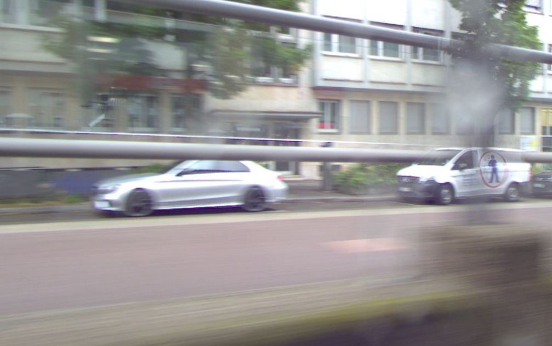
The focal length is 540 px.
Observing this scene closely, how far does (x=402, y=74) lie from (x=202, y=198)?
1331 centimetres

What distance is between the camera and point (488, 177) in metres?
1.98

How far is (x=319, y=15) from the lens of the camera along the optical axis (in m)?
1.78

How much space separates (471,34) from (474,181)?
0.55 meters

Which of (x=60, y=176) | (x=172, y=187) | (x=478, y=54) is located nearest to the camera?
(x=478, y=54)

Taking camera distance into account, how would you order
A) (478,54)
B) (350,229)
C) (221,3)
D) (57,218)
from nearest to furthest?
(221,3), (478,54), (350,229), (57,218)

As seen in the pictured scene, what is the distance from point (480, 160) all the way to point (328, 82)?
20625 mm

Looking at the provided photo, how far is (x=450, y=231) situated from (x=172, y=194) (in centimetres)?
1078

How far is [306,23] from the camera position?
5.77 feet

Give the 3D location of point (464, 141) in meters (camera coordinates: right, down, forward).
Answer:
(0.73, -0.12, 2.01)

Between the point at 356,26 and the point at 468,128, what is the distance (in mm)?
597

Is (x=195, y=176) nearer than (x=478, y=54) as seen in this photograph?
No

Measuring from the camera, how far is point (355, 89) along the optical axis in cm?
2343

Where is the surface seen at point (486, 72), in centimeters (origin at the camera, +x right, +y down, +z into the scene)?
(82, -38, 201)

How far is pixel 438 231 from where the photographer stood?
305 centimetres

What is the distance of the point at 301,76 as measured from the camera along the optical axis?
2241 centimetres

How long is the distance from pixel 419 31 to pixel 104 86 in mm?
1086

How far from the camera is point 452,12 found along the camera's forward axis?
1999 mm

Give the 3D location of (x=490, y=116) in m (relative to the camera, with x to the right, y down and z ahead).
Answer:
(0.88, -0.22, 2.12)

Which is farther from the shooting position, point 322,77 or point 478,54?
point 322,77

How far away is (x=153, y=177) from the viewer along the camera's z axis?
13.3 metres

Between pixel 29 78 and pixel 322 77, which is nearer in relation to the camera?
pixel 29 78

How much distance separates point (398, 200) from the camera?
6.57 feet
